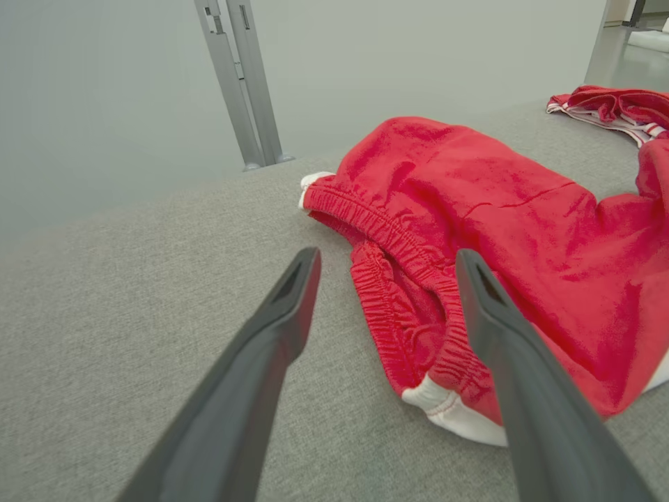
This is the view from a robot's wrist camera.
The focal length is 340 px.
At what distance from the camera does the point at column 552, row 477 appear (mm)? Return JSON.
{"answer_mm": 51}

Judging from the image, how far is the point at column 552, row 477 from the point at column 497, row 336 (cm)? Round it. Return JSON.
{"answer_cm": 3}

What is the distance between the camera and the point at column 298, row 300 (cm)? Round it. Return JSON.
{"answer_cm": 8}

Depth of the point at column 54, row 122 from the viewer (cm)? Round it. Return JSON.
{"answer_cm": 54}

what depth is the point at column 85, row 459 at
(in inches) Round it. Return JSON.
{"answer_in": 6}

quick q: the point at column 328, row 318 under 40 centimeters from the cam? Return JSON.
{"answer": true}

